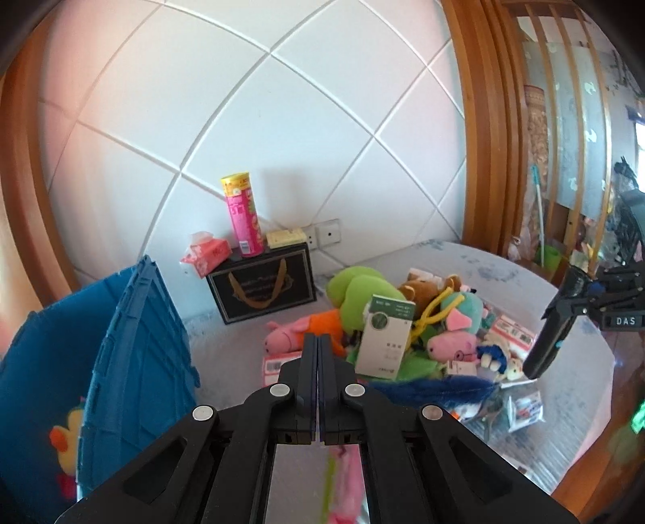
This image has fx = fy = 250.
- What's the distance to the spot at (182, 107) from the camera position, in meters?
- 0.474 m
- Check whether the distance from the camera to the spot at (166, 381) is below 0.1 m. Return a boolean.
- false
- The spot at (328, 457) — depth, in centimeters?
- 33.7 cm
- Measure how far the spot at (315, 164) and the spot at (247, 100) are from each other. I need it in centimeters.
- 27.8 cm
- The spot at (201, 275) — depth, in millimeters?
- 548 mm
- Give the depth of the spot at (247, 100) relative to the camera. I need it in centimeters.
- 53.5 cm
